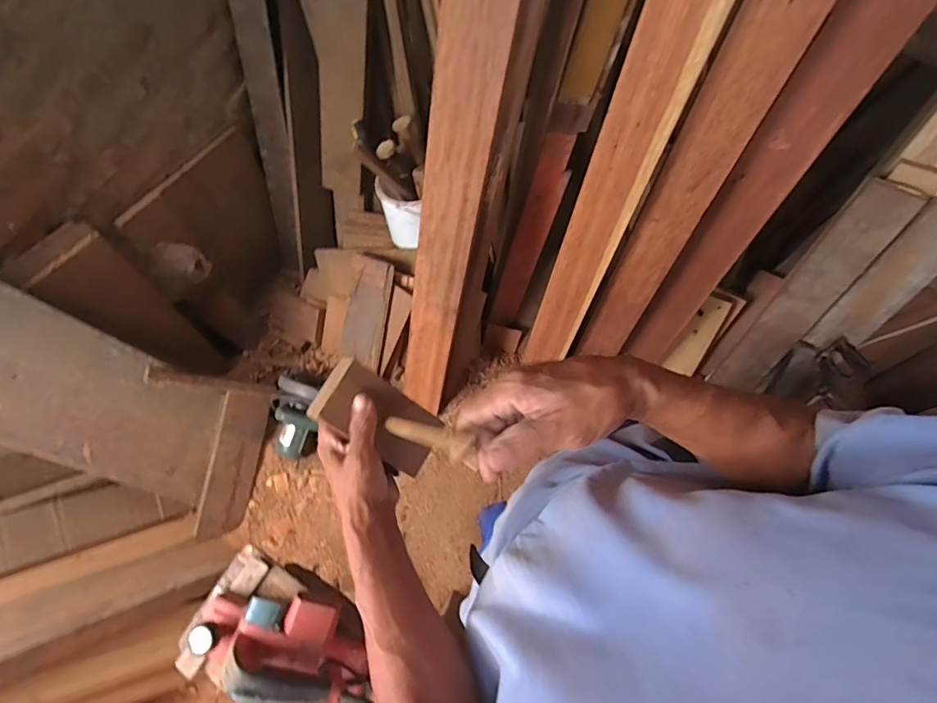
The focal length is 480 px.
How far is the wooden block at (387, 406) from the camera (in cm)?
48.7
